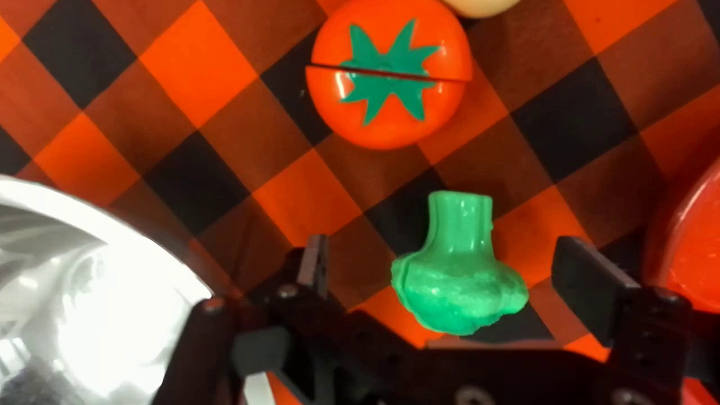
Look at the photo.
distance camera to the green toy broccoli at (x=462, y=280) (centimetres) = 15.7
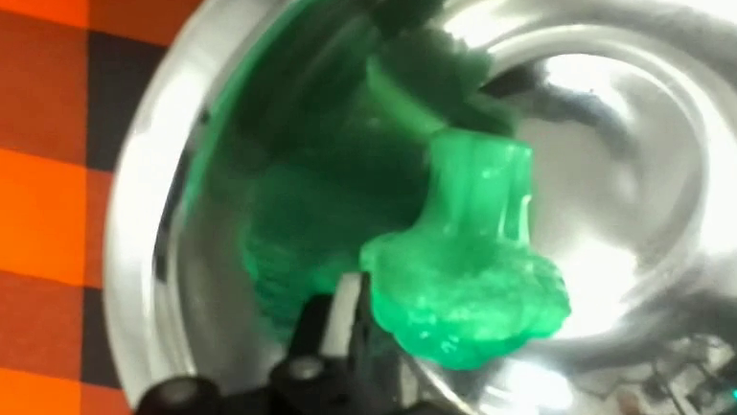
distance camera to the silver bowl at (x=141, y=257) (centimetres) = 13.1
